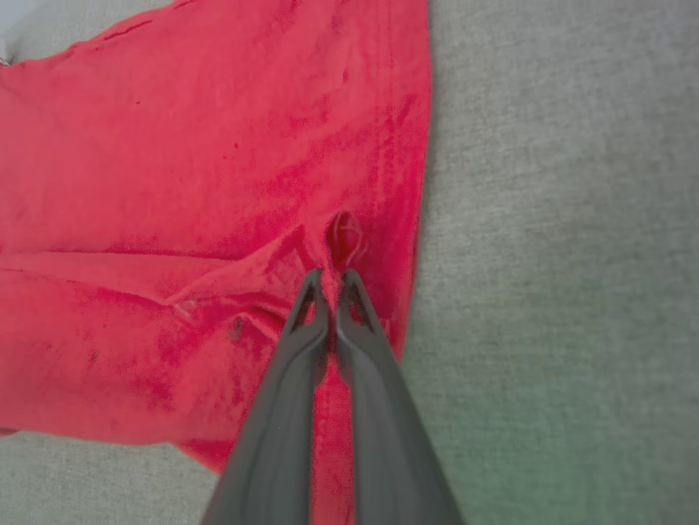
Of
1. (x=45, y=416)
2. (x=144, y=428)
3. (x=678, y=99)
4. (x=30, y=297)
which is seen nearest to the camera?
(x=678, y=99)

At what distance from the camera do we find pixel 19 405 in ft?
0.530

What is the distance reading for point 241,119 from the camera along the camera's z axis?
0.144m

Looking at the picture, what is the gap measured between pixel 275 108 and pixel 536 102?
0.301ft

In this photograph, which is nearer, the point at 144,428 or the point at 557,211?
the point at 557,211

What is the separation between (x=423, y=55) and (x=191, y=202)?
105mm

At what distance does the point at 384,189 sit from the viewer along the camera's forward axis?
0.119 metres

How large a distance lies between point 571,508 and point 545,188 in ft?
0.283

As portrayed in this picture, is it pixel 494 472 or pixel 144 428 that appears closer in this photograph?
pixel 494 472

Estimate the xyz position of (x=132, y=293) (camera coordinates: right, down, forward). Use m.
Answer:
(-0.092, 0.013, 0.146)

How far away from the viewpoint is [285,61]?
5.53 inches

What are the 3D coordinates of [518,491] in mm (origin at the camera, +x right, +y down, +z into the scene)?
(46, 62, 97)

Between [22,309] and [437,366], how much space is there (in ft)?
0.699

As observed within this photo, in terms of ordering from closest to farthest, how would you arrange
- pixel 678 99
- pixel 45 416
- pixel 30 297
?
1. pixel 678 99
2. pixel 45 416
3. pixel 30 297

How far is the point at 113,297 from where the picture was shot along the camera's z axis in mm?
154

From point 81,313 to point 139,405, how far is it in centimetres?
6.0

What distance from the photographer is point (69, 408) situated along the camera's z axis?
0.149 metres

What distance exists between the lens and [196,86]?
15.7 centimetres

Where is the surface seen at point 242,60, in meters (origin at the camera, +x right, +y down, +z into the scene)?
(-0.046, -0.087, 0.149)

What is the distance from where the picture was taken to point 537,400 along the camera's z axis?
0.099m

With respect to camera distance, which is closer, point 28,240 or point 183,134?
point 183,134

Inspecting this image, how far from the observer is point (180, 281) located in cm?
13.7

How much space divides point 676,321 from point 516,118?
0.229ft
